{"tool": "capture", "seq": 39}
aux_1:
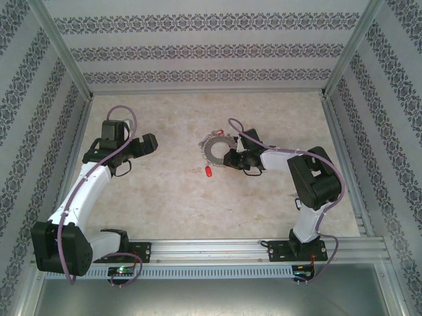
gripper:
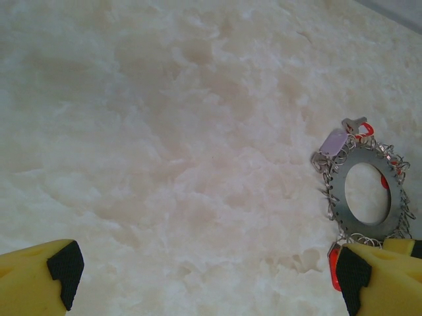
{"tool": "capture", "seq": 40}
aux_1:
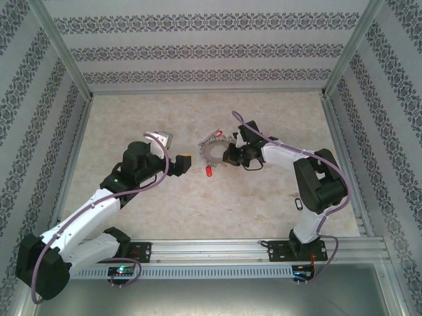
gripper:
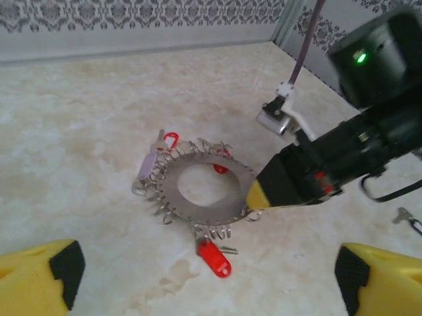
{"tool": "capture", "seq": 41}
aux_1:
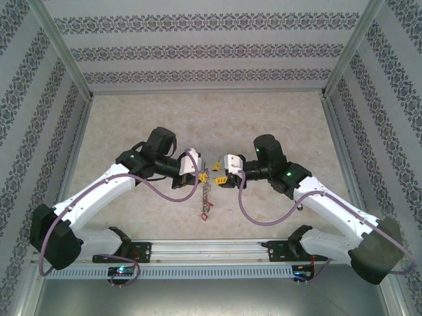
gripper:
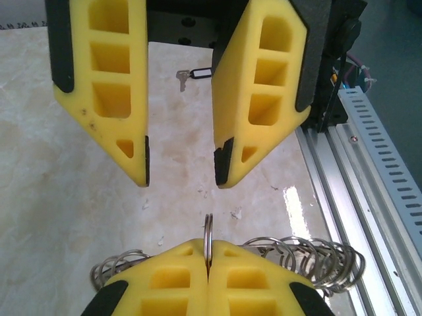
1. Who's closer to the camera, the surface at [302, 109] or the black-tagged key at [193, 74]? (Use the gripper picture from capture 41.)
the surface at [302, 109]
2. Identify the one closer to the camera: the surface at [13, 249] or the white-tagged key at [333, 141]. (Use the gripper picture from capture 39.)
the surface at [13, 249]
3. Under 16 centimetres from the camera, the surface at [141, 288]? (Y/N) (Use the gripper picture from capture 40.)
N
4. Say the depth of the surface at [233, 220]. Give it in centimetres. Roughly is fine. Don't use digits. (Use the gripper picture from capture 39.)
twenty-eight centimetres
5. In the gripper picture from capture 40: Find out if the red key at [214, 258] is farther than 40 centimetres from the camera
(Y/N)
N
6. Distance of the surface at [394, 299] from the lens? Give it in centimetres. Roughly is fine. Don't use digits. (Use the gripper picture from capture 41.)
twenty-six centimetres
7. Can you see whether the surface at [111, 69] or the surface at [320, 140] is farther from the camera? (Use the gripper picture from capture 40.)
the surface at [111, 69]
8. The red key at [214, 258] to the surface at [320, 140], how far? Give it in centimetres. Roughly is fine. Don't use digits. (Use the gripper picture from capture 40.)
eighteen centimetres
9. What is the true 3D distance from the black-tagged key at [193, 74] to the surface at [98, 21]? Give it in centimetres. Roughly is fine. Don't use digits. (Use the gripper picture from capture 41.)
thirty-nine centimetres
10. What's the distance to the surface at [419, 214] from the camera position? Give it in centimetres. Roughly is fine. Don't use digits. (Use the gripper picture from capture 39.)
thirty-nine centimetres
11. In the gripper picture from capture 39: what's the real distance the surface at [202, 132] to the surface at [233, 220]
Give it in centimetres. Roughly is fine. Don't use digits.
ten centimetres
